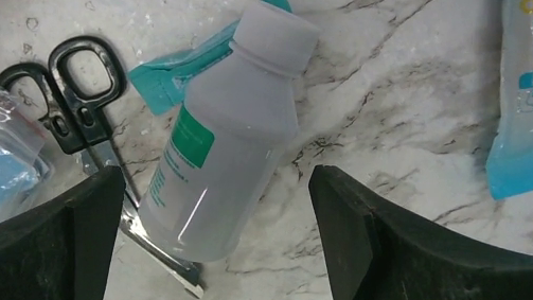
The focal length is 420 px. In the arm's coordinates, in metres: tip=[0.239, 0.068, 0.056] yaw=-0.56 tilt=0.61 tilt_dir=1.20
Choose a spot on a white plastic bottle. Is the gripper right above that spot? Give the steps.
White plastic bottle: pixel (225, 137)
Where the gripper would land: (218, 173)
Gap right in the image ≈ 0.003 m
Gap up in the image ≈ 0.015 m
Image right, in the arm's axes = (cos(yaw), sin(yaw)) = (cos(-0.56), sin(-0.56)) = (0.847, -0.531)
Image up, in the arm's axes = (-sin(yaw), cos(yaw)) = (0.531, 0.847)
Move = gap right * image right + gap up * image up = 0.003 * (0.847, -0.531) + 0.015 * (0.531, 0.847) = (0.011, 0.011) m
Target = tip + move = (0.239, 0.068) + (0.011, 0.011) = (0.250, 0.079) m
Distance to move = sqrt(0.011^2 + 0.011^2) = 0.016 m
Lined up (within 0.02 m)? 0.016 < 0.02, so yes
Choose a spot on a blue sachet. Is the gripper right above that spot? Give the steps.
Blue sachet: pixel (532, 25)
Where the gripper would land: (218, 173)
Gap right in the image ≈ 0.115 m
Gap up in the image ≈ 0.051 m
Image right, in the arm's axes = (cos(yaw), sin(yaw)) = (cos(-0.56), sin(-0.56)) = (0.847, -0.531)
Image up, in the arm's axes = (-sin(yaw), cos(yaw)) = (0.531, 0.847)
Move = gap right * image right + gap up * image up = 0.115 * (0.847, -0.531) + 0.051 * (0.531, 0.847) = (0.124, -0.018) m
Target = tip + move = (0.239, 0.068) + (0.124, -0.018) = (0.363, 0.050) m
Distance to move = sqrt(0.124^2 + (-0.018)^2) = 0.125 m
Lined up (within 0.02 m)? 0.125 >= 0.02, so no
